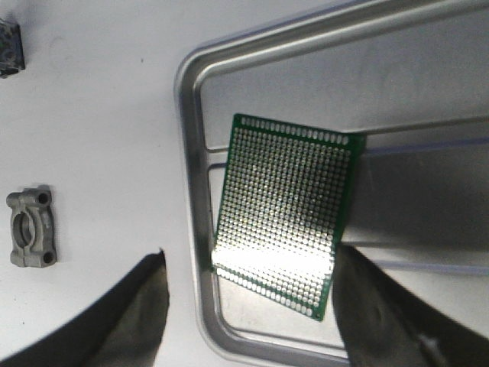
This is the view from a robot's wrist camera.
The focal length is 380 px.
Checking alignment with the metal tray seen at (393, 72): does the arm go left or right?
Right.
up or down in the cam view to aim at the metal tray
Up.
